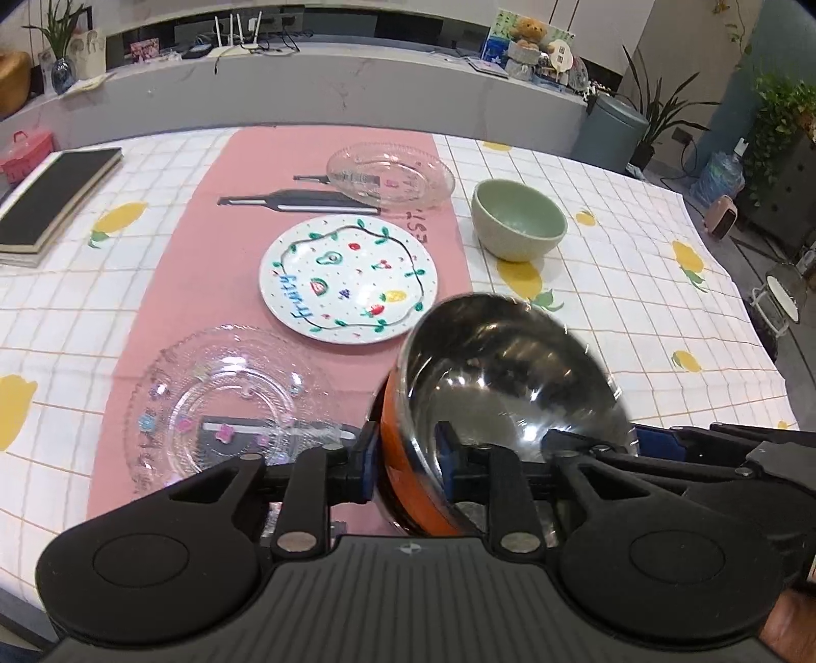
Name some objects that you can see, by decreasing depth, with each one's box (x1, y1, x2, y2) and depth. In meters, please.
green potted plant: [624, 46, 719, 170]; 1.336 m
gray trash can: [571, 94, 649, 173]; 1.253 m
teddy bear: [512, 17, 547, 47]; 1.164 m
clear glass plate: [327, 143, 455, 210]; 0.429 m
light green bowl: [471, 180, 568, 262]; 0.393 m
white patterned plate: [259, 215, 438, 345]; 0.317 m
clear glass plate: [124, 325, 340, 495]; 0.237 m

